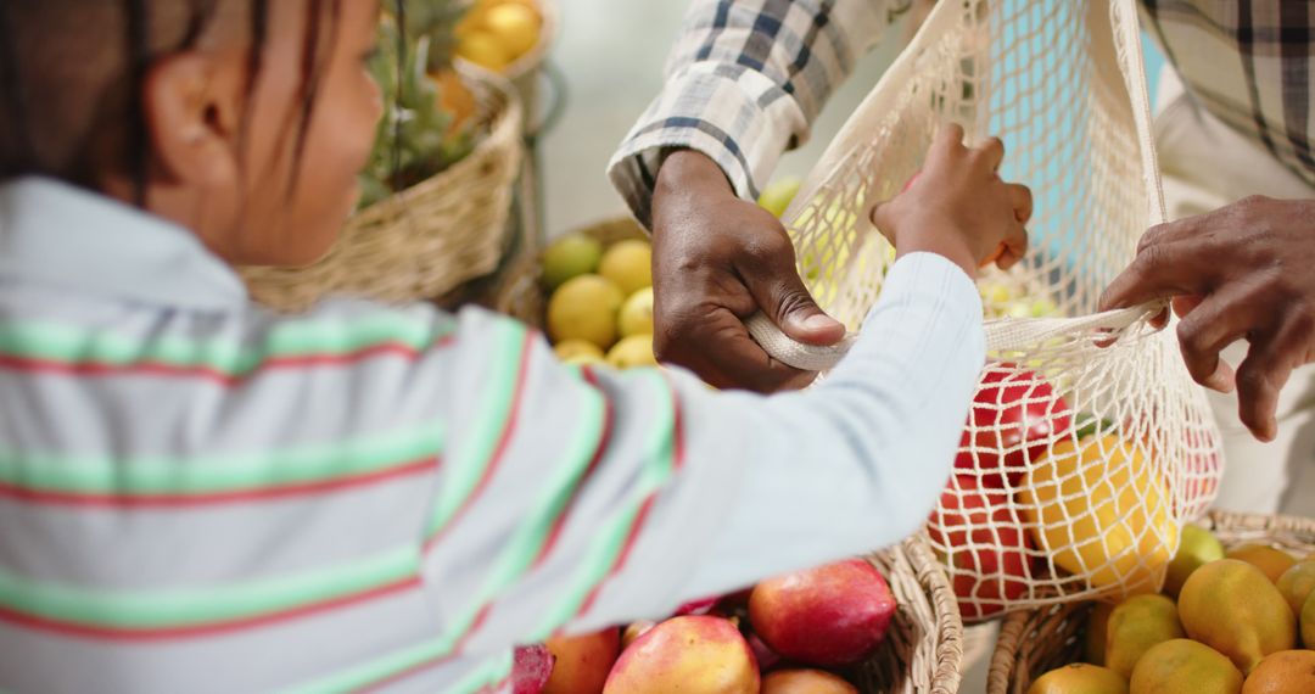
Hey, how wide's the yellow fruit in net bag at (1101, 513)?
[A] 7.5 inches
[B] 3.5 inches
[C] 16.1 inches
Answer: [B] 3.5 inches
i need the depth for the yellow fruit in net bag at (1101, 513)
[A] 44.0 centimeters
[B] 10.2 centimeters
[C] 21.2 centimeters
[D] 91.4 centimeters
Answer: [D] 91.4 centimeters
